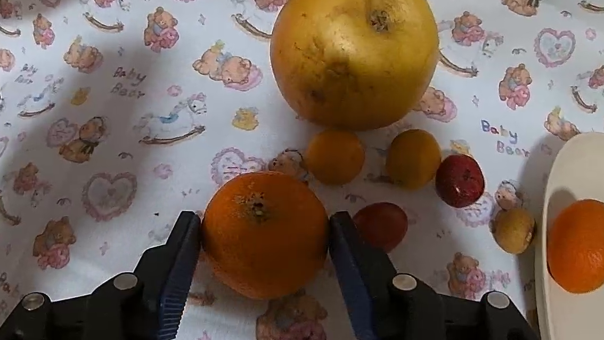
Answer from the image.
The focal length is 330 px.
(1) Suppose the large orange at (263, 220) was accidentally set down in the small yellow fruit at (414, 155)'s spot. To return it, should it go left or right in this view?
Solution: left
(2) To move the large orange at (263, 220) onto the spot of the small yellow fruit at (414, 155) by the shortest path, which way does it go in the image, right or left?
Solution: right
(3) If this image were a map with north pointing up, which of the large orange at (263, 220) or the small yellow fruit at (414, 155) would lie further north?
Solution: the small yellow fruit
